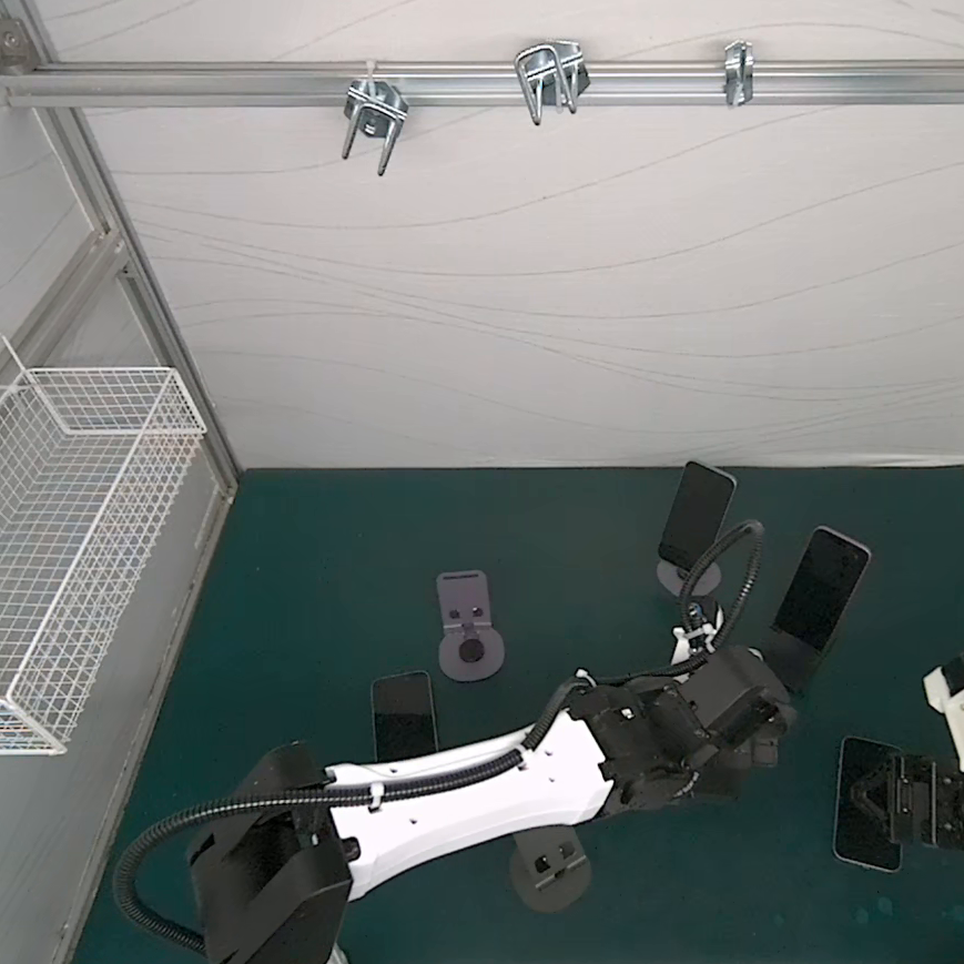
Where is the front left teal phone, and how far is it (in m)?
(863, 802), 0.665 m
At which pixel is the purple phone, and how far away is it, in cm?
(815, 607), 98.0 cm
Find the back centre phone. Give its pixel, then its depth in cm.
(701, 500), 101.3 cm
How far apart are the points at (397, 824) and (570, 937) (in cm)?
46.1
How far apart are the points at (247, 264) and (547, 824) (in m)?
0.809
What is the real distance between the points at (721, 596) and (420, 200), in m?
0.621
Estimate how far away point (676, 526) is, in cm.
104.7
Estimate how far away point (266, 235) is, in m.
0.965
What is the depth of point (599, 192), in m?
0.934
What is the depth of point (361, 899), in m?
0.466
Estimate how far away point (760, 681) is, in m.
0.608
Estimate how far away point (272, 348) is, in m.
1.094
